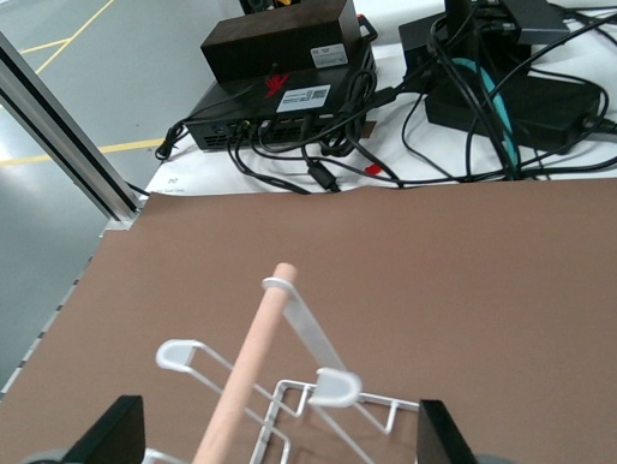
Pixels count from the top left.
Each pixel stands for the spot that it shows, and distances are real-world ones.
Measured point to point, the point at (51, 248) and the point at (255, 341) are 2.265 m apart.
Along the camera's viewing axis, the point at (345, 97) is 0.621 m out.
The distance of the point at (345, 97) from the point at (528, 200) is about 0.274 m.
Of the point at (76, 409) and the point at (483, 305), the one with the larger depth is the point at (76, 409).
Of the point at (51, 248) and the point at (528, 200), the lower depth value goes to the point at (528, 200).
The straight-line distance between the point at (483, 305) and the point at (317, 186) is 0.262 m.
The range from the camera to the point at (255, 341) is 0.244 m.
